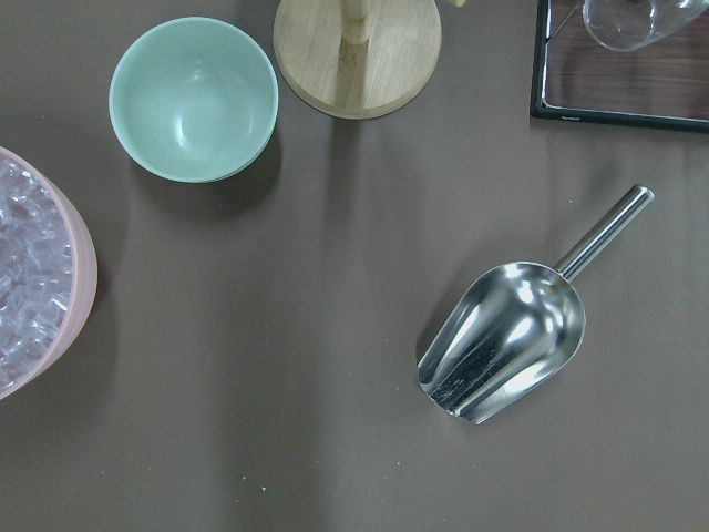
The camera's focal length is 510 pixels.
Measured from the camera, point (134,296) is 0.453 m away.
The distance from point (134,296) to point (676,248) is 0.479 m.
Measured point to point, point (510,327) and point (155,155) are 0.327 m apart.
Seen from the camera, point (352,78) lies at a depth of 0.452 m.
The z-distance from the camera to point (155,155) is 0.426 m.
